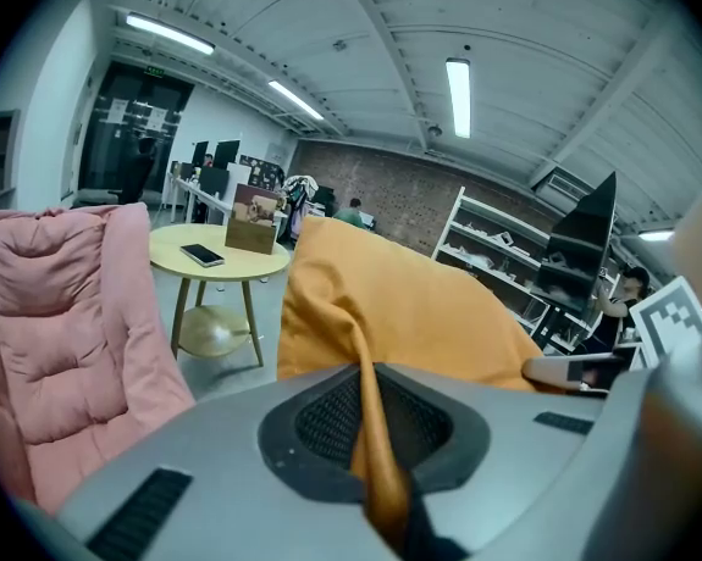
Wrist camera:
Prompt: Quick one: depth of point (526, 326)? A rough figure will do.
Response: Its depth is about 82 inches.

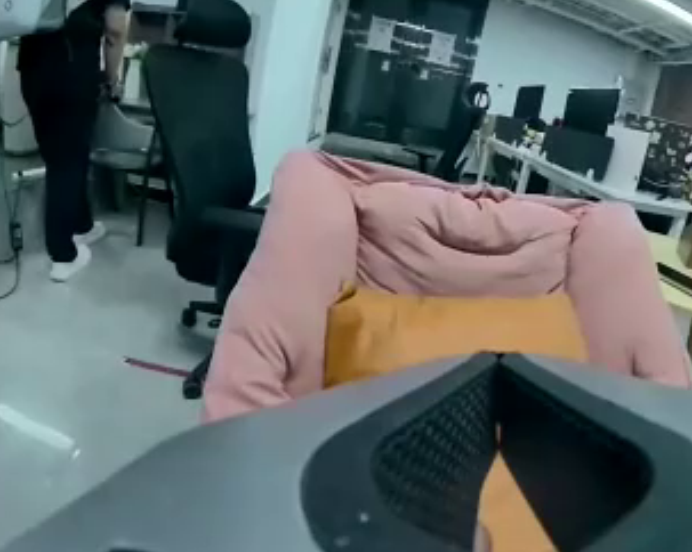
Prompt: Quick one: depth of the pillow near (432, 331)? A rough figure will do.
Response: Its depth is about 17 inches.

